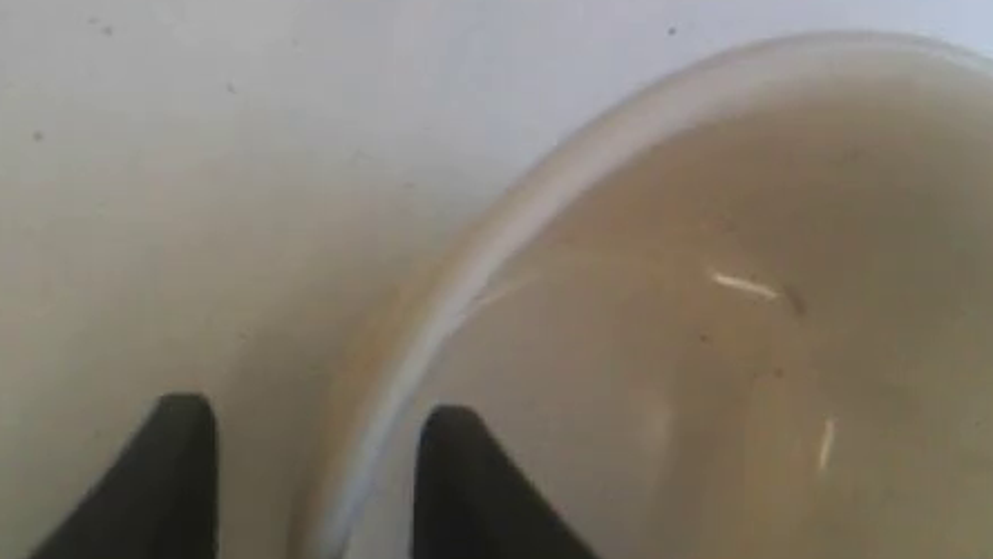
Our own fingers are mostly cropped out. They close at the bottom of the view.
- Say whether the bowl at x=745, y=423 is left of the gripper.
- no
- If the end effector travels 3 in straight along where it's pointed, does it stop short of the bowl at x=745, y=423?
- no
